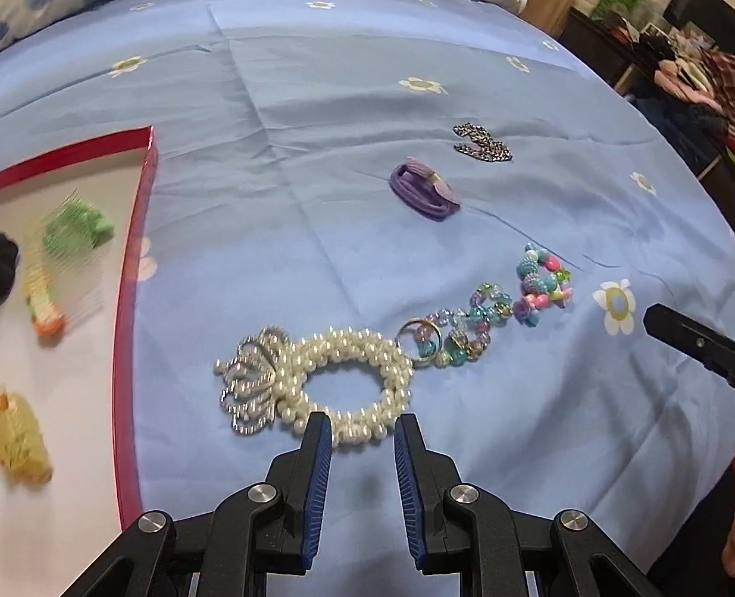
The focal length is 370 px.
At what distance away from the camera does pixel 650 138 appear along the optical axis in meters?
0.52

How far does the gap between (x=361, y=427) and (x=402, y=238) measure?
122 mm

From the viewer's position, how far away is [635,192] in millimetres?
360

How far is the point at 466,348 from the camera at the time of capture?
19.0 cm

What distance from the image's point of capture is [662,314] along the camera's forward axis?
0.16 m

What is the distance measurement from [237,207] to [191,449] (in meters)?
0.14

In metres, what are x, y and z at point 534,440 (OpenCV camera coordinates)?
(0.087, 0.071, 0.164)

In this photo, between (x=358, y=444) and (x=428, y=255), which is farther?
(x=428, y=255)

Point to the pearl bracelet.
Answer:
(345, 376)

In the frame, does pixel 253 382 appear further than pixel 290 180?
No

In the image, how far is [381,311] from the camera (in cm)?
19.4

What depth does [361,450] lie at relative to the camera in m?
0.15

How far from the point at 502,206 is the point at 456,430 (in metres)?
0.18

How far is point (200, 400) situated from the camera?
0.485 ft

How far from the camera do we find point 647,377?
0.20 metres

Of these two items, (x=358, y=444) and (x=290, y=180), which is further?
(x=290, y=180)

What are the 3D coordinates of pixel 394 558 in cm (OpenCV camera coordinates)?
(1.2, 10.5, 12.2)

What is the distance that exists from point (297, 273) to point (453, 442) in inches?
4.65
